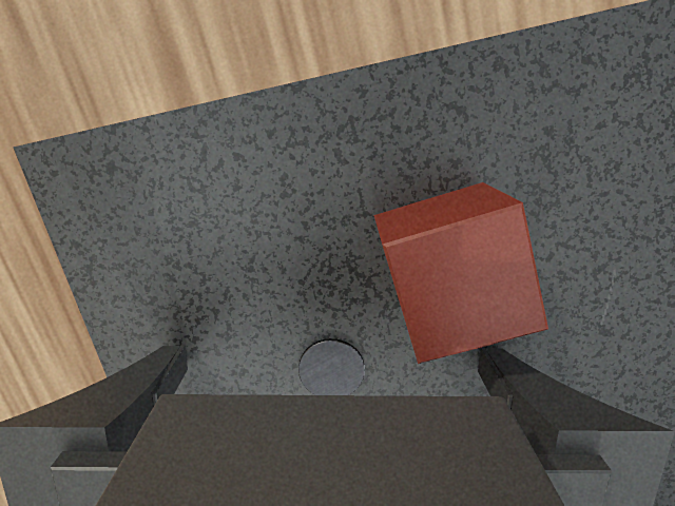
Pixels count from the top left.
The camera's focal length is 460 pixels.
Is the cube to your left, gripper-wise? no
How far ahead, along the approach direction, is pixel (186,25) from the gripper fingers? Report lengths in millimetres. Number only. 5
side-to-side offset of pixel (186,25) from fingertips
Report lengths in millimetres. 43 left
TCP to the coin, side/vertical/depth components? Report lengths in millimetres. 1 left, then 4 down, then 1 back
If I want the fingers aimed exactly at pixel (34,188), how do I shift them without going forward? Report lengths in millimetres. 98 left, then 61 up
Left or right: which way must the jaws travel to line up with pixel (16,1)? left
wrist view, how much up or down to line the jaws with the cube? Report lengths in millimetres. 47 up
Along the approach vector, what's the offset from the TCP to pixel (16,1)? Report lengths in millimetres. Number only. 7
